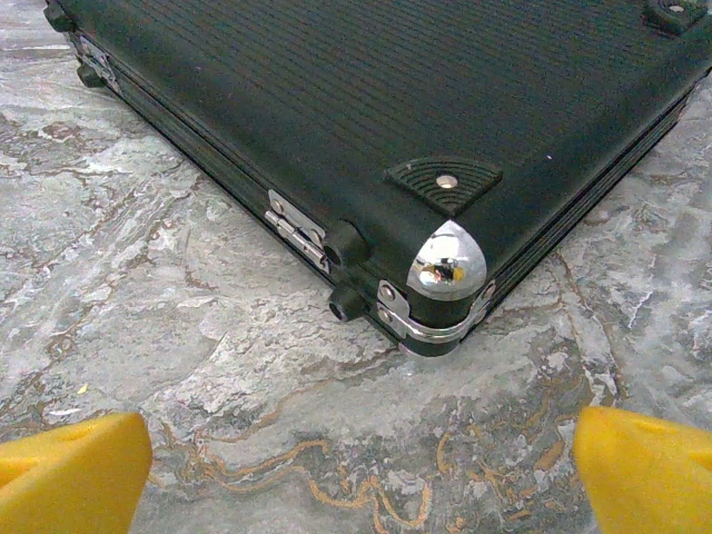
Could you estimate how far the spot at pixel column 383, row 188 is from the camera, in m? 0.127
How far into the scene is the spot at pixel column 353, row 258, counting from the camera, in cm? 13.0
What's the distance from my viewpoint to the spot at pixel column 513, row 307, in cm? 17.5
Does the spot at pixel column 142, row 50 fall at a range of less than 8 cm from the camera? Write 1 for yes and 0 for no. 0
